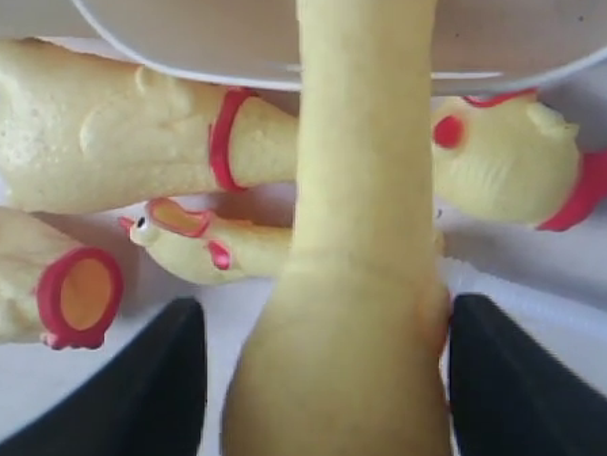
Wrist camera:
proximity winner point <113, 405> vs point <130, 117> - Point <113, 405>.
estimated depth of point <39, 323> - 12.9 inches.
point <147, 102> observed depth - 10.9 inches.
